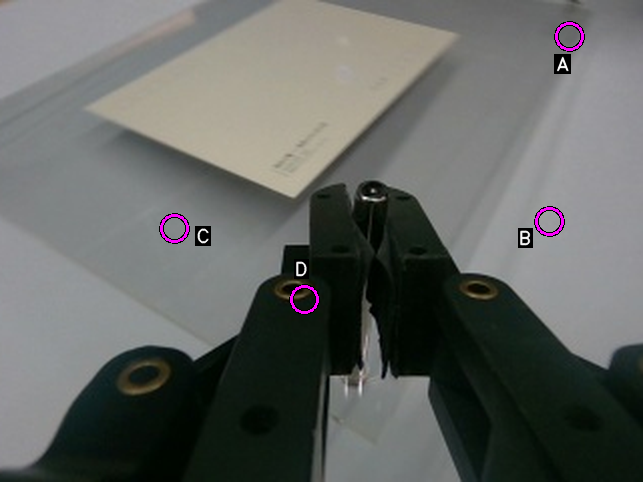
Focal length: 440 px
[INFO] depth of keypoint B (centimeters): 21.5
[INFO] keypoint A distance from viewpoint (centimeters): 34.0
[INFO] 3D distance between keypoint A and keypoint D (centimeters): 37.6
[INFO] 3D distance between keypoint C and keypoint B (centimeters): 19.0
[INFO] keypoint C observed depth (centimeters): 22.3
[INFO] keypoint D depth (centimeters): 7.4
